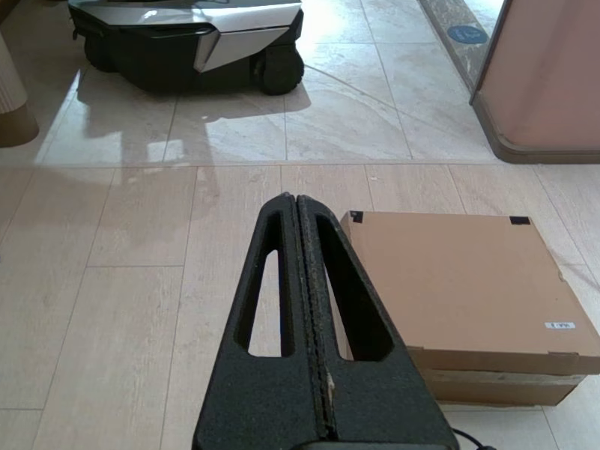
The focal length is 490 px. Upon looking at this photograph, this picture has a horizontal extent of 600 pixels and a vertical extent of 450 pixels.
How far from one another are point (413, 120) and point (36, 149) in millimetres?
1001

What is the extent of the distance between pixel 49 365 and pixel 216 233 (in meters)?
0.41

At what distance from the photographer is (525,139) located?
1.20 metres

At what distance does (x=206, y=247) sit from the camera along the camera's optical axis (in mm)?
1017

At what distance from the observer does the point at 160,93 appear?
4.555ft

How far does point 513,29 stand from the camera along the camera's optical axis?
121.7 cm

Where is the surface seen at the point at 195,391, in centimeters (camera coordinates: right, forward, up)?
(-17.9, 80.9, -28.4)

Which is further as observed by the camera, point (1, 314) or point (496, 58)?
point (496, 58)

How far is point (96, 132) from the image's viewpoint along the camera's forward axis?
125.7 centimetres

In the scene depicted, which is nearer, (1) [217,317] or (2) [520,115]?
(1) [217,317]

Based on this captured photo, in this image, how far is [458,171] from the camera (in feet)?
4.03

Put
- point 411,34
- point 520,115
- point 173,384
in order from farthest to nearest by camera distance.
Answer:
point 411,34
point 520,115
point 173,384

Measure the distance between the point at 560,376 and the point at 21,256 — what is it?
100.8 centimetres

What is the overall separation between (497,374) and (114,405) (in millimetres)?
609

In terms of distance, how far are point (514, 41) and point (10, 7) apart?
1.71 metres

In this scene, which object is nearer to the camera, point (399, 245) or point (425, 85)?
point (399, 245)

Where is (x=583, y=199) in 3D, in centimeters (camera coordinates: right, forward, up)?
(64.8, 118.3, 5.8)

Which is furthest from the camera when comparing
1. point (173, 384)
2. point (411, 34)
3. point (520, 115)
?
point (411, 34)

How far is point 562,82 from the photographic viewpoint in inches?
42.99

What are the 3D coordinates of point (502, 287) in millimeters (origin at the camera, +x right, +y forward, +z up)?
(327, 827, -103)

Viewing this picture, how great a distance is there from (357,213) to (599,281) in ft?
1.70

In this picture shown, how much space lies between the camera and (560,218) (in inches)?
44.79

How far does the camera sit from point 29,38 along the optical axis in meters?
1.59
